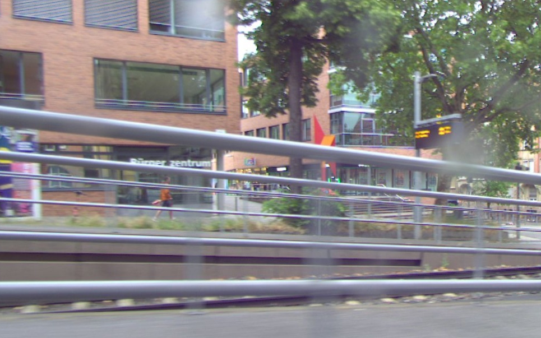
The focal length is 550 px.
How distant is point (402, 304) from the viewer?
8226 millimetres

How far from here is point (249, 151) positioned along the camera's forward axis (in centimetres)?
6003

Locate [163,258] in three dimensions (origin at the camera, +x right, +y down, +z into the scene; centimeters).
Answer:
(-194, 161, 1065)

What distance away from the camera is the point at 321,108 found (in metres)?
48.0

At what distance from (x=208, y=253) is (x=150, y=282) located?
1.23 m

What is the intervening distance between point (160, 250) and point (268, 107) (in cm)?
1115

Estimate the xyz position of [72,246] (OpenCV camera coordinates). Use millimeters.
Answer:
(-3325, 1295, 10073)

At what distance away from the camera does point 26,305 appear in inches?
333

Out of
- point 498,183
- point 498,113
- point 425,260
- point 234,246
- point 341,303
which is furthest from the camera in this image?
point 498,183

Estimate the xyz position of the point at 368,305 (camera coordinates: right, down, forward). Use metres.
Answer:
(1.48, 1.97, 8.08)

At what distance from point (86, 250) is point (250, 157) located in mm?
48961

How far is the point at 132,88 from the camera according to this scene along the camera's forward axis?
34.4 metres

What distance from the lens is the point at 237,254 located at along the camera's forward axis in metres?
11.2

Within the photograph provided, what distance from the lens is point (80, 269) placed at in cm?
1008

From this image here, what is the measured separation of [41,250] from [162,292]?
232 centimetres

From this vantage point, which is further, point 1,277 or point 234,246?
point 234,246

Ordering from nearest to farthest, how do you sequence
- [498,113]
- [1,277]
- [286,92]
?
[1,277] < [286,92] < [498,113]

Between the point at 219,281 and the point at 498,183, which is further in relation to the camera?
the point at 498,183

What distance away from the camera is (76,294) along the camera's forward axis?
9059mm

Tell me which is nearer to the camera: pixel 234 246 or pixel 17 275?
pixel 17 275

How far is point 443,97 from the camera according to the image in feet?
72.9

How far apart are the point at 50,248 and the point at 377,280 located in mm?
5839

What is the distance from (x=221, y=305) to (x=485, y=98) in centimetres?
1943
